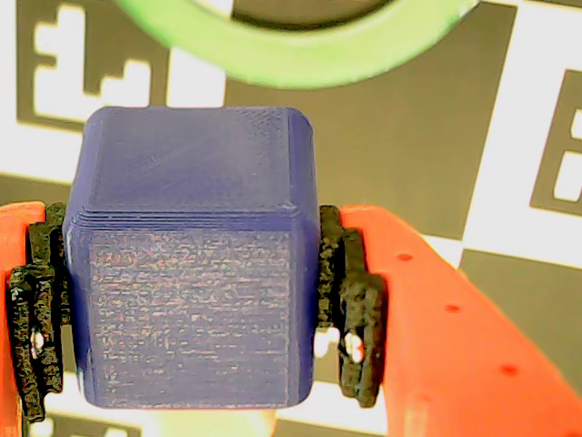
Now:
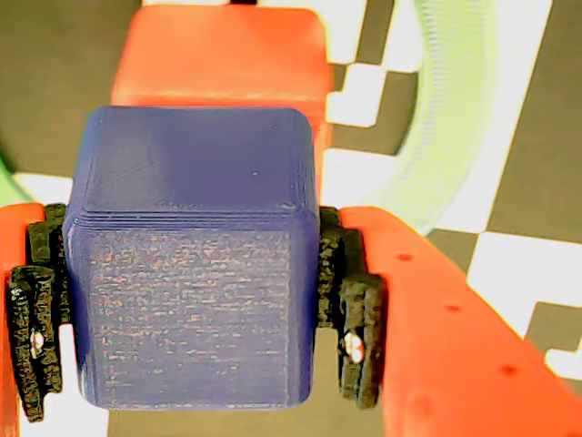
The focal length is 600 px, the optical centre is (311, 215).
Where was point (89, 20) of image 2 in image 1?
out of view
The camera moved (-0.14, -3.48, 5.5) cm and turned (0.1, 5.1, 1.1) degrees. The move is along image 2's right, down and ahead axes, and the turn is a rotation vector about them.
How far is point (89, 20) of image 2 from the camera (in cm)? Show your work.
In image 1: out of view, so can't triangulate
Depth ~ 7.1 cm
